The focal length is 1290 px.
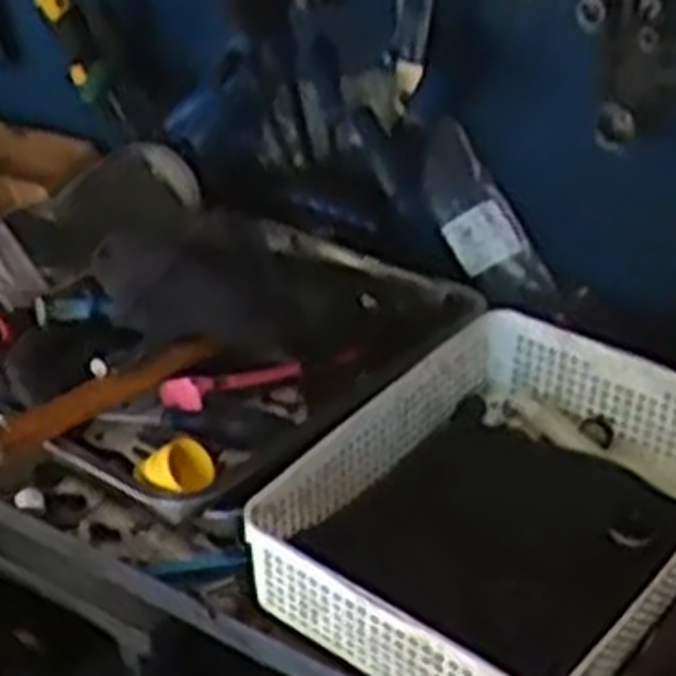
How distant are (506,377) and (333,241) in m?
0.23

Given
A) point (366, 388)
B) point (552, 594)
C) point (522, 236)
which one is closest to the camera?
point (552, 594)

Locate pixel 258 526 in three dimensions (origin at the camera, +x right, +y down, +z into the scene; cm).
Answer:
(-5.3, 12.4, 84.4)

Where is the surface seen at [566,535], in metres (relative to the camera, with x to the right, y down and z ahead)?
(0.162, 0.140, 0.921)

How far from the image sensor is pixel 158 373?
96.6 cm

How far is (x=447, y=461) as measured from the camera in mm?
981

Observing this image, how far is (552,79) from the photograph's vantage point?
1.03 metres

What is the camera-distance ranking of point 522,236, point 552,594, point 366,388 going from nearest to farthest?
point 552,594 < point 366,388 < point 522,236

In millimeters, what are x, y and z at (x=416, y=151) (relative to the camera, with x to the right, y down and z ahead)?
(65, -157, 1112)

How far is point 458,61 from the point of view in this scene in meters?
1.07

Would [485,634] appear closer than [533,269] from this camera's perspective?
Yes

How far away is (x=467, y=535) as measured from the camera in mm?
919

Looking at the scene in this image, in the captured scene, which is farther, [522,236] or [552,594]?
[522,236]

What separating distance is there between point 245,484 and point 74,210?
14.40 inches

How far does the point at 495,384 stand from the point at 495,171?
7.13 inches

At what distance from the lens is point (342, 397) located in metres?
1.00

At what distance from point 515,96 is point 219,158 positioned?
294 millimetres

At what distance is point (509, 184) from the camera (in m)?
1.11

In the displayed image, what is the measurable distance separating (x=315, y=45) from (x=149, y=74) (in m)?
0.24

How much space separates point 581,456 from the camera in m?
1.02

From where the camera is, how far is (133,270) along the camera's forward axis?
99.6cm

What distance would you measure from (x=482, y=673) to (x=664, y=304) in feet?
1.43

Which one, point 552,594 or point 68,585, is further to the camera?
point 68,585
